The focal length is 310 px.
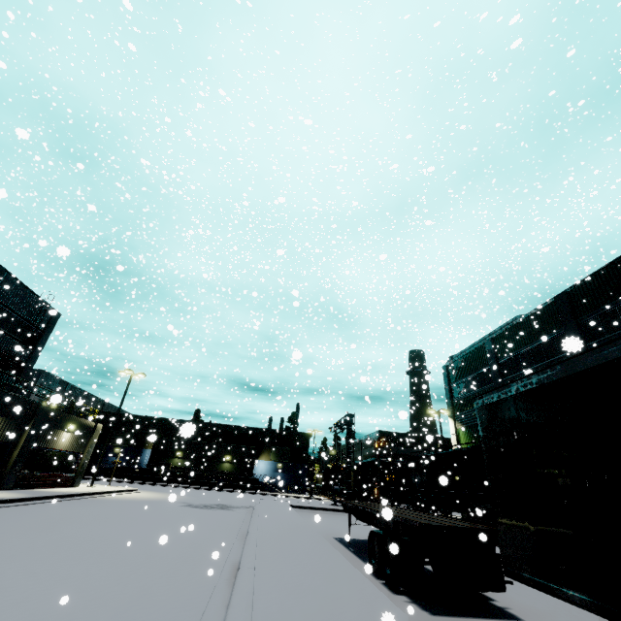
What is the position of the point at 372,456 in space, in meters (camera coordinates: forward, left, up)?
(57.06, -11.32, -26.84)

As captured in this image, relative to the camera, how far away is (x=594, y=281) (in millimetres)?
19953

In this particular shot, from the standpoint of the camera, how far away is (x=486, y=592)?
821 centimetres

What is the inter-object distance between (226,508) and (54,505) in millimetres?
10090

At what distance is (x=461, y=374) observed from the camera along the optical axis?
3288 cm

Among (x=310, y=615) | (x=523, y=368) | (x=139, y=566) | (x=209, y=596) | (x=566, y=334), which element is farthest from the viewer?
(x=523, y=368)

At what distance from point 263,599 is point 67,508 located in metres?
15.7

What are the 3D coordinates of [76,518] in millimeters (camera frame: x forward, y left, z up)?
(12758, 9628, -8552)

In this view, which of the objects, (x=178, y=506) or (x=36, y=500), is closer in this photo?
(x=36, y=500)

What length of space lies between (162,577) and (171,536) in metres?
5.23

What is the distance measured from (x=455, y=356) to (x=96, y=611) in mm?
36703

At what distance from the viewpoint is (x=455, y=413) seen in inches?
1297

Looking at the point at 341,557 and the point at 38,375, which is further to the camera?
the point at 38,375

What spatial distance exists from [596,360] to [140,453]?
69489 mm

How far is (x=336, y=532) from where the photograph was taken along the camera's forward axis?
17.2 m

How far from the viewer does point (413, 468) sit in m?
29.7

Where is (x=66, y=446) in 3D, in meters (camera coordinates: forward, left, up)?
(23.62, 18.57, -10.37)

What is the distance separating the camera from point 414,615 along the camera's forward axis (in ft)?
21.2

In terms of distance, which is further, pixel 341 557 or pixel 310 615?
pixel 341 557

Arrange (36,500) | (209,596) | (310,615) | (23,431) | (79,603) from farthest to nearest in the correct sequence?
(23,431), (36,500), (209,596), (79,603), (310,615)

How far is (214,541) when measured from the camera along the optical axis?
10.7 m

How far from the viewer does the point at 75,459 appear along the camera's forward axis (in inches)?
990

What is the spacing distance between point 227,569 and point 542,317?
26.0 m
